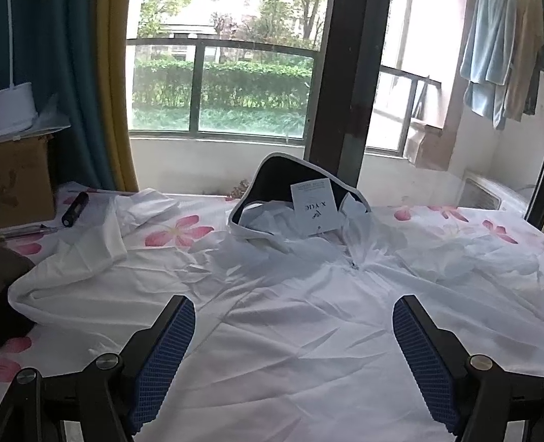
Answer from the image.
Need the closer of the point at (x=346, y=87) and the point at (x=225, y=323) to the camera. The point at (x=225, y=323).
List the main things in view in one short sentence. A pale garment is spread on a floral-patterned surface, with a window, curtains, a cardboard box and black gripper fingers also in view.
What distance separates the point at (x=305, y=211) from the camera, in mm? 472 millimetres.
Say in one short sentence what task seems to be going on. The gripper seems to be about to fold or handle a garment laid out flat.
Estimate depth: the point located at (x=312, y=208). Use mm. 471 millimetres.
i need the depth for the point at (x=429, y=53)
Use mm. 1844 millimetres.
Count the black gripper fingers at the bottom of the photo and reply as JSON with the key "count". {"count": 2}
